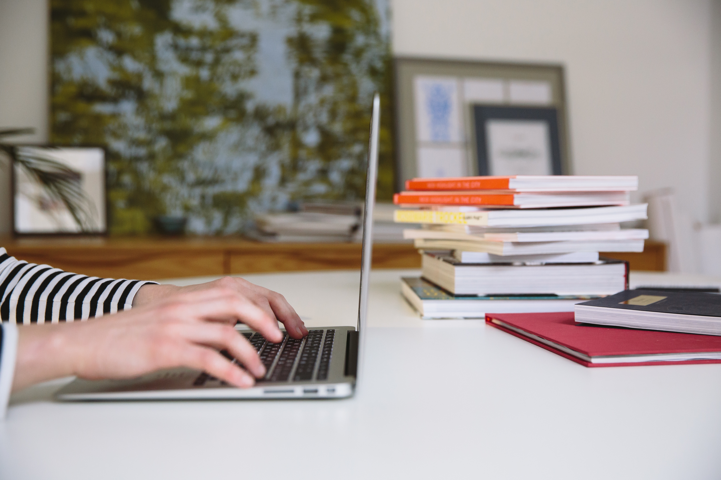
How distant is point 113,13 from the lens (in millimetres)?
2252

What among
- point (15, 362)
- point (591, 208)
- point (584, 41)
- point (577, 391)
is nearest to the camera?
point (15, 362)

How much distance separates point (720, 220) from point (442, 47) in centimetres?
179

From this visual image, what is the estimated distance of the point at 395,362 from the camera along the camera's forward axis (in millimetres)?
602

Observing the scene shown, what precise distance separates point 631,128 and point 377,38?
1.46 metres

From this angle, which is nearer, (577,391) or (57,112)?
(577,391)

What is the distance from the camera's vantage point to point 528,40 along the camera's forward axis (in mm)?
2680

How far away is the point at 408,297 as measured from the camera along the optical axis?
3.29ft

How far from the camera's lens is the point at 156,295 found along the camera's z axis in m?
0.69

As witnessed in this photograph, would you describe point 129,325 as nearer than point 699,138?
Yes

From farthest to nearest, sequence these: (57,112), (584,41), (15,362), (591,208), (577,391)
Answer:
(584,41), (57,112), (591,208), (577,391), (15,362)

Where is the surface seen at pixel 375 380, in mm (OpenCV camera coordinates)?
(15, 145, 539)

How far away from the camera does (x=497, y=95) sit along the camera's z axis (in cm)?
259

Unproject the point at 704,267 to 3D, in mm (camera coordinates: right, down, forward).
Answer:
(1707, 134, 2596)

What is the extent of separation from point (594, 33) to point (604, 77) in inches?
9.4

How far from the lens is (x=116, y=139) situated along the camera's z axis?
2275mm

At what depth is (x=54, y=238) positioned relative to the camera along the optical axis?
6.66ft

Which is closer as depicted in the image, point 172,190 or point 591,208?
point 591,208

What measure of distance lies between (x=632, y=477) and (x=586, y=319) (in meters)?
0.36

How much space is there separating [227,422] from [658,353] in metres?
0.46

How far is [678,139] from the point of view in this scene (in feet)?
9.41

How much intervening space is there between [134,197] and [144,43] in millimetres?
678

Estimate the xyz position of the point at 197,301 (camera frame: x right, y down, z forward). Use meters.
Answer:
(-0.15, 0.06, 0.49)
